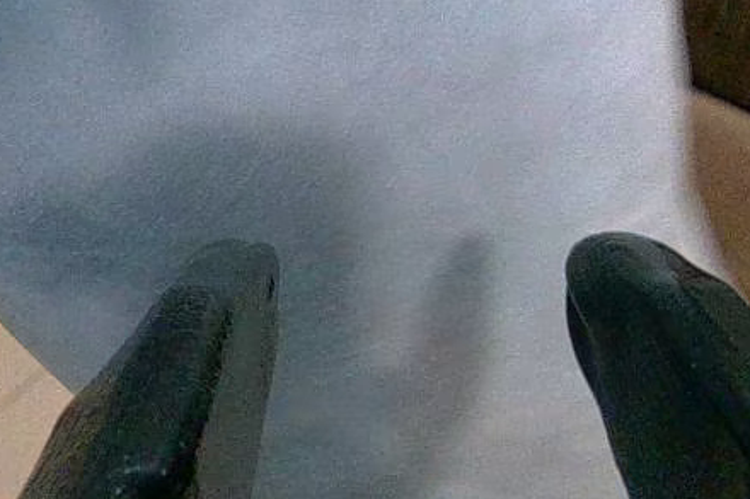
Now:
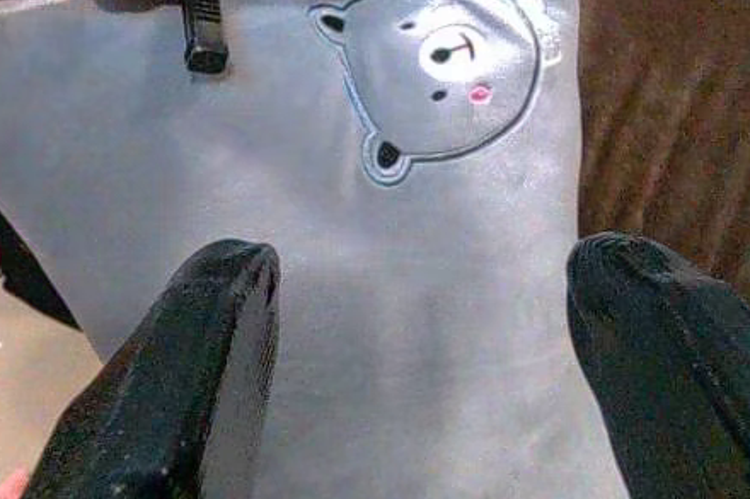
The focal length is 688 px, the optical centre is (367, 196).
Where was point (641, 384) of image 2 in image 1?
on the gripper
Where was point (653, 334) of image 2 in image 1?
on the gripper
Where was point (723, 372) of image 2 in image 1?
on the gripper
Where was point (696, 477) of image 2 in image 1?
on the gripper
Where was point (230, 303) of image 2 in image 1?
on the gripper
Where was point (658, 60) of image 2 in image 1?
out of view
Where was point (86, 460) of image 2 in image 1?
on the gripper
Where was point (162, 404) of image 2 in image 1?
on the gripper
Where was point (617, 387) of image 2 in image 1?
on the gripper
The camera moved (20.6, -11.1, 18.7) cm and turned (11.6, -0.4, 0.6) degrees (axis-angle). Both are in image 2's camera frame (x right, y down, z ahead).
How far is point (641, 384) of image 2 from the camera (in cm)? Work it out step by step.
In image 1: it moves with the camera, so can't triangulate
Depth by eye ≈ 7.9 cm
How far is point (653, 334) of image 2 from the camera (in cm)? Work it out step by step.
In image 1: it moves with the camera, so can't triangulate
Depth by eye ≈ 7.6 cm
